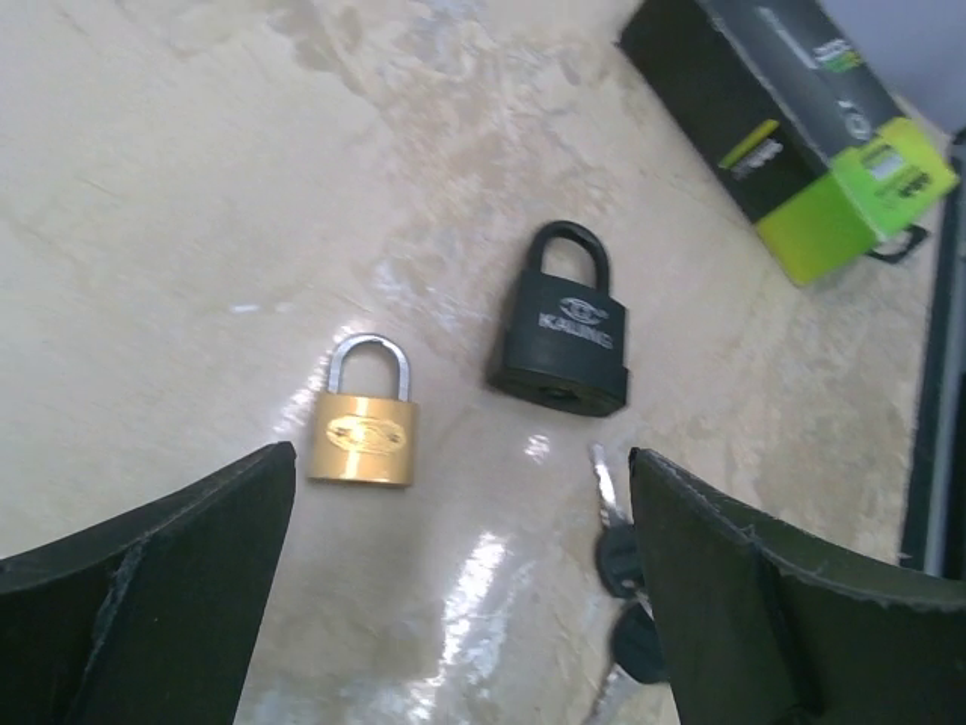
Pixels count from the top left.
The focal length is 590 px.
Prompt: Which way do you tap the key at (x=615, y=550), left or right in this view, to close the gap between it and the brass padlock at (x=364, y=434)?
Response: left

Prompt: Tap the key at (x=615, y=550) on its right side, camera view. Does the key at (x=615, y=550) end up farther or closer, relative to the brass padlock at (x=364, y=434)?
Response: closer

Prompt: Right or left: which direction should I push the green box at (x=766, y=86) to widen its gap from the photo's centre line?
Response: right

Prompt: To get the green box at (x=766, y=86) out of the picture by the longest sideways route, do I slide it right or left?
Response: left

